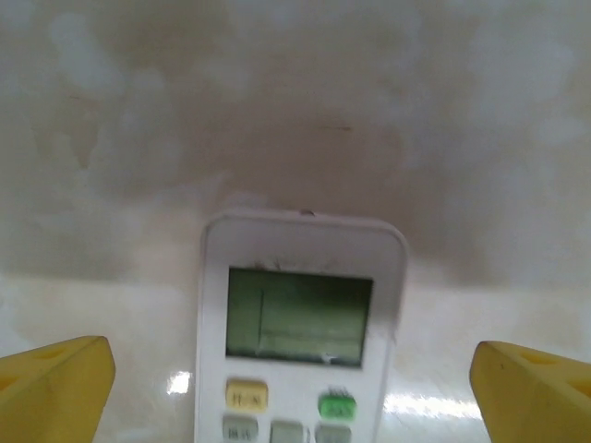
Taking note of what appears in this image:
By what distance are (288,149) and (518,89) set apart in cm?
6.5

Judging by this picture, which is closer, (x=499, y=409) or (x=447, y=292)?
(x=499, y=409)

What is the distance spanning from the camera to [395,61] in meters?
0.10

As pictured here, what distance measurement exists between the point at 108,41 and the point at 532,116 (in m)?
0.12

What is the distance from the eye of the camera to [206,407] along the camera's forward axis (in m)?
0.10

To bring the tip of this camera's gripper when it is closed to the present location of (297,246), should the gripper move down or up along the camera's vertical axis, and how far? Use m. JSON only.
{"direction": "up", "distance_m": 0.028}

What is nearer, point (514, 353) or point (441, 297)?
point (514, 353)

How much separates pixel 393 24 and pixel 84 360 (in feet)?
0.37

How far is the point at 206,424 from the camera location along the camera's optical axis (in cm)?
10.6

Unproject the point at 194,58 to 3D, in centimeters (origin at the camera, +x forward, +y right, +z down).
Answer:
(9.9, -2.6, -4.6)

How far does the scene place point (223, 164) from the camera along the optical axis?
10.5cm

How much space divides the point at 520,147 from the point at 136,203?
112 millimetres

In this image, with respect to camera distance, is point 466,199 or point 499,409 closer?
point 499,409

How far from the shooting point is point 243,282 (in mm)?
96

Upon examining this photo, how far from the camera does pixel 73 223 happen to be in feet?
0.36

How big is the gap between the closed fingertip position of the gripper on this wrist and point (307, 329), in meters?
0.009

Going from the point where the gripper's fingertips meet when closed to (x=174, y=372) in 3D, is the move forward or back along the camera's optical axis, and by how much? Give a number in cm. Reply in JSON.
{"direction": "forward", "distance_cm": 2.5}

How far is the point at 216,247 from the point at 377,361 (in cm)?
5.4

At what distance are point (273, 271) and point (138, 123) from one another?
0.188 ft

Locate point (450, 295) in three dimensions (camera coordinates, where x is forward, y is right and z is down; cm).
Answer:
(11.2, 5.0, 2.2)

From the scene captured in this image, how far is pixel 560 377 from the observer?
2.79 inches

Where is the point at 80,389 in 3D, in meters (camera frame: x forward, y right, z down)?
(0.081, -0.047, 0.037)

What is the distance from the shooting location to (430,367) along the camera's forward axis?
117 mm

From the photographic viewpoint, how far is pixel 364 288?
9.6cm

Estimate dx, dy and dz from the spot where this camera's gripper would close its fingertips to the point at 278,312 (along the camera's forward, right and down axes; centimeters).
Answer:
(0.4, -0.4, -1.1)
